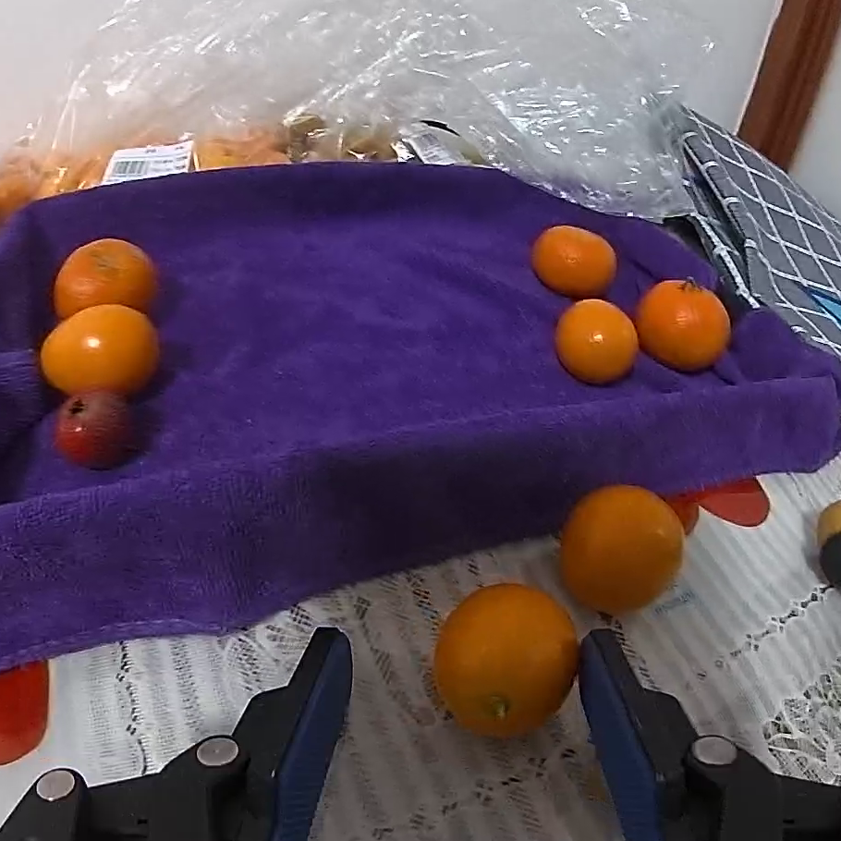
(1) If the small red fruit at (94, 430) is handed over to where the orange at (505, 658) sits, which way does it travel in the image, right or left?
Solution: Right
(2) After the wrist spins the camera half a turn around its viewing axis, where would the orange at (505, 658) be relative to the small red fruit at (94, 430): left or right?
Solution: Left
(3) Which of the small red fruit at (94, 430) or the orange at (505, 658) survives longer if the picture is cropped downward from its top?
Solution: The orange
